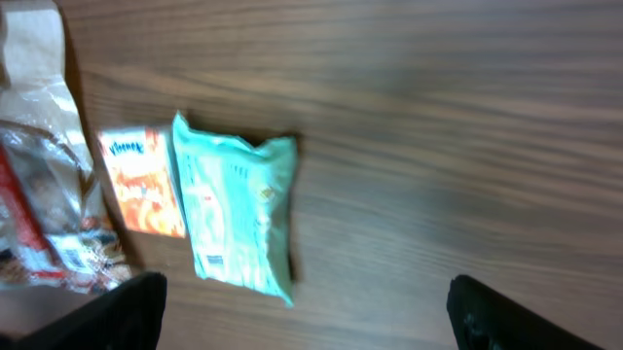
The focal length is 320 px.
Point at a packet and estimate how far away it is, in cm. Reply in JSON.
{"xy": [237, 174], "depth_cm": 18.0}
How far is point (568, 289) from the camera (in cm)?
17.7
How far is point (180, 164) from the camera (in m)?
0.196
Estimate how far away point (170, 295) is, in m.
0.283
